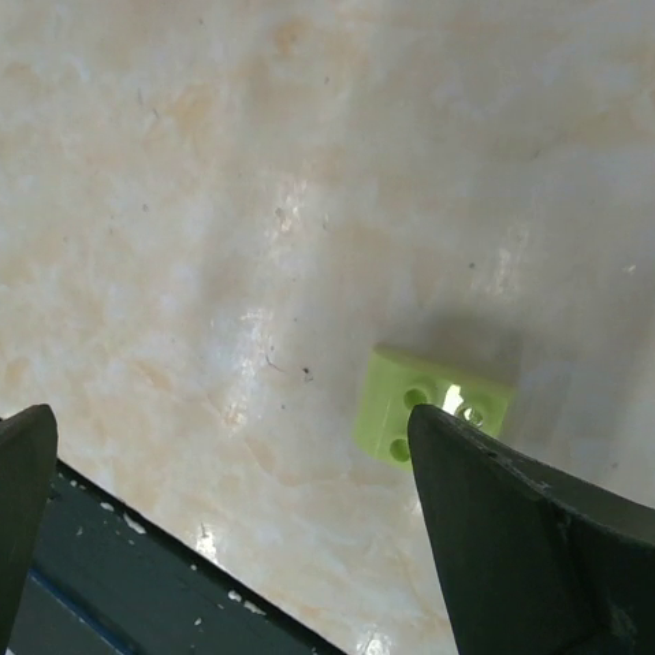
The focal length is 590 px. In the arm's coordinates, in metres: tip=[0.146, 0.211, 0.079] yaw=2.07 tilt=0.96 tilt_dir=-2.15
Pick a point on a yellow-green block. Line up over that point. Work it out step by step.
Yellow-green block: at (406, 382)
Where the gripper would land: (351, 380)
Offset right in the image ≈ 0.024 m
Offset up in the image ≈ 0.002 m
Image right, in the arm's axes = (cos(yaw), sin(yaw)) = (cos(2.07), sin(2.07)) = (-0.479, 0.878)
Image up, in the arm's axes = (-sin(yaw), cos(yaw)) = (-0.878, -0.479)
Move = offset right × image right + offset up × image up = 0.024 × (-0.479, 0.878) + 0.002 × (-0.878, -0.479) = (-0.013, 0.020) m
Goal = tip + move = (0.146, 0.211) + (-0.013, 0.020) = (0.133, 0.231) m
Length of the move = √((-0.013)² + 0.020²) = 0.024 m
Lined up already (within 0.02 m)? 0.024 ≥ 0.02, so no
